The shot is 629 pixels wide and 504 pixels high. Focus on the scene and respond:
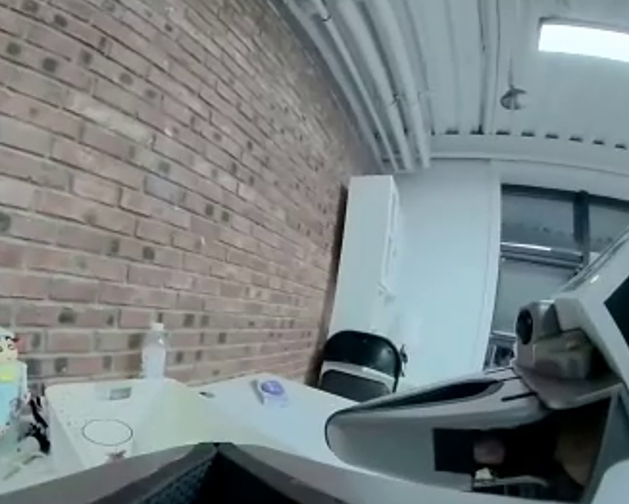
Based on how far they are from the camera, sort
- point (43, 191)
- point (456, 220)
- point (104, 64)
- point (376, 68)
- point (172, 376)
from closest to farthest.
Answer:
point (43, 191) < point (104, 64) < point (172, 376) < point (376, 68) < point (456, 220)

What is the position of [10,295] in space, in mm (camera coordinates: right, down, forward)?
(-551, 59, 340)

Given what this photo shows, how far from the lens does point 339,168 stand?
1.942 m

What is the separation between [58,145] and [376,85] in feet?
6.325

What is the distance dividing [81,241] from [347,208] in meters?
1.574

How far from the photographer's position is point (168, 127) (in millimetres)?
704

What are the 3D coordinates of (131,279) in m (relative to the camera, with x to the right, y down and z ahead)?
(-0.437, 0.058, 0.608)

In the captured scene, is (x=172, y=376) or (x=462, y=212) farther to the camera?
(x=462, y=212)

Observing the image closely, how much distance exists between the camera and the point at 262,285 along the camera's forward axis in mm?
1157

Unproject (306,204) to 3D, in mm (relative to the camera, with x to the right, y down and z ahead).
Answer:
(-34, -235, 1498)

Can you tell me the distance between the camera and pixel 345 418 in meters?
0.139

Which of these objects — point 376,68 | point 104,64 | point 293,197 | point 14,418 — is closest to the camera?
point 14,418

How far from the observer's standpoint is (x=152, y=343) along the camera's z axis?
0.613 m

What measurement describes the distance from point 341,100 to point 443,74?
0.910 m

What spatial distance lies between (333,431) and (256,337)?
106.2cm

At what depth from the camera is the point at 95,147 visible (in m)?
0.512

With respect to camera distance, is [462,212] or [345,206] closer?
[345,206]

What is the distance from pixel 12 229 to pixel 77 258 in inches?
6.00

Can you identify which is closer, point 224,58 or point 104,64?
point 104,64

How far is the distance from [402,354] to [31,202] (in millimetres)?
1779

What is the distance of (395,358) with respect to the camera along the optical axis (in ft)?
5.089

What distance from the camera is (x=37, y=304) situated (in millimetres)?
390

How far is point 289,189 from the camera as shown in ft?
4.356
